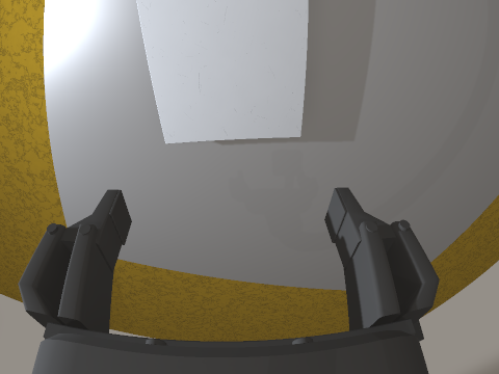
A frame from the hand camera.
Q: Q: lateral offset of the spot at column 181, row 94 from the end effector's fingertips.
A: 5.9 cm to the left
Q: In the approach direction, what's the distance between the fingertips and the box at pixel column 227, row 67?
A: roughly 25.8 cm
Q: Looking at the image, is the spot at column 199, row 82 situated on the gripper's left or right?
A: left
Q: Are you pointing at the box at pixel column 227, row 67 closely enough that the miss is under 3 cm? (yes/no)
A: yes
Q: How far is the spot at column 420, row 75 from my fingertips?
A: roughly 43.7 cm
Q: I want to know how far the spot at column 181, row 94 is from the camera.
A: roughly 34.6 cm
